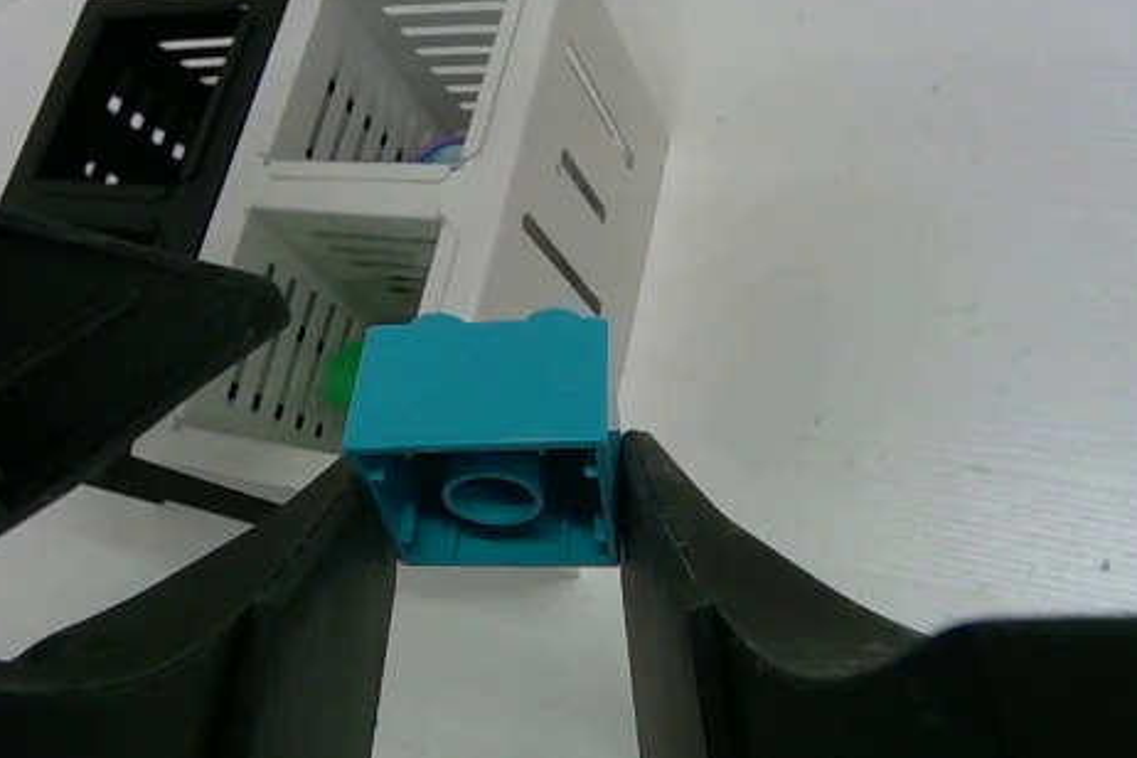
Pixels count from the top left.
[request] i need to know: does the teal brick seen at [486, 441] go farther from the camera or closer to the camera when it's moved to the white bin seen at [493, 163]?
[reply] farther
[request] The teal brick seen at [486, 441] narrower than 5 cm?
[reply] yes
[request] The white bin seen at [493, 163] doesn't move. Which direction in the frame, up or down, does the teal brick seen at [486, 441] have to travel to reach it?
[reply] up
